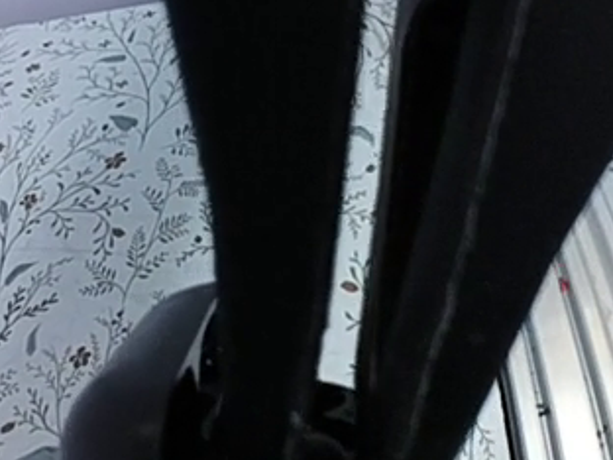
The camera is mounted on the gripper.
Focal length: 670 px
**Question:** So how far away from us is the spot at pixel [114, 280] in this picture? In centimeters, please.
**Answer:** 42.5 centimeters.

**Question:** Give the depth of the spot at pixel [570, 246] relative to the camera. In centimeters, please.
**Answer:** 39.4 centimeters.

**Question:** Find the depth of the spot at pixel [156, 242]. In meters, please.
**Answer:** 0.443 meters.

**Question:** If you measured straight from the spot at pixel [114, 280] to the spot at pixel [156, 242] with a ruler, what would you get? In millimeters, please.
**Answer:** 39 millimeters.

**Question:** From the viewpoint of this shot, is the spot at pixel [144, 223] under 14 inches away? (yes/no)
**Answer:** No.

